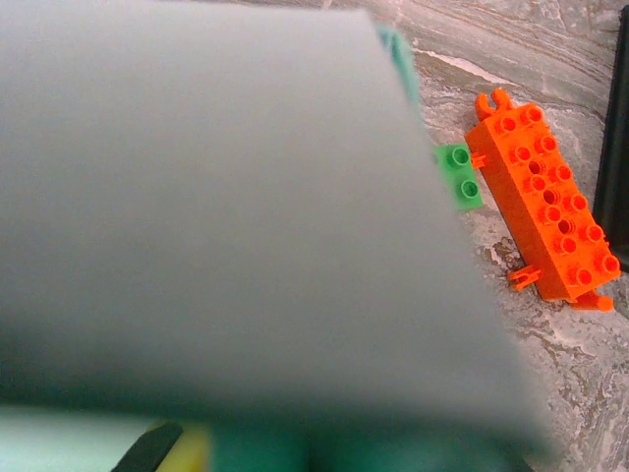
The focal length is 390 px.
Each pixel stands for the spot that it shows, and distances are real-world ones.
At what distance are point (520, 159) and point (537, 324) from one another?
0.274ft

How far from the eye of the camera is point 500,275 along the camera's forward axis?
0.194 m

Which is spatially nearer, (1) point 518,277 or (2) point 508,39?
(1) point 518,277

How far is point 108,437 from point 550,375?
0.201 meters

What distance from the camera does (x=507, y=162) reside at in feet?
0.612

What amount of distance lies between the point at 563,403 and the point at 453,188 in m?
0.121

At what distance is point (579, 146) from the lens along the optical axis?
0.222 metres

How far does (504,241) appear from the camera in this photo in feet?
0.653

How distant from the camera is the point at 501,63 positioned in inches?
8.79

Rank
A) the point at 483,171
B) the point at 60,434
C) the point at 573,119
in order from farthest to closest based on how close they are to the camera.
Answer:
the point at 573,119, the point at 483,171, the point at 60,434

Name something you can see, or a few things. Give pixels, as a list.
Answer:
- blurred panel (226, 216)

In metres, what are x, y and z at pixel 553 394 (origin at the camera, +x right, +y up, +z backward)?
(0.117, -0.078, -0.187)

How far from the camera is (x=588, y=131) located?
0.741 feet

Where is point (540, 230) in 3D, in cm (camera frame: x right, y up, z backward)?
(10.7, 0.3, -18.2)

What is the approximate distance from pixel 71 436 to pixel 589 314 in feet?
0.807

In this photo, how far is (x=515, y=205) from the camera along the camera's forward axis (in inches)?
7.48

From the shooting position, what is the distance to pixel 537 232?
0.601 ft

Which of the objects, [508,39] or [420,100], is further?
[508,39]
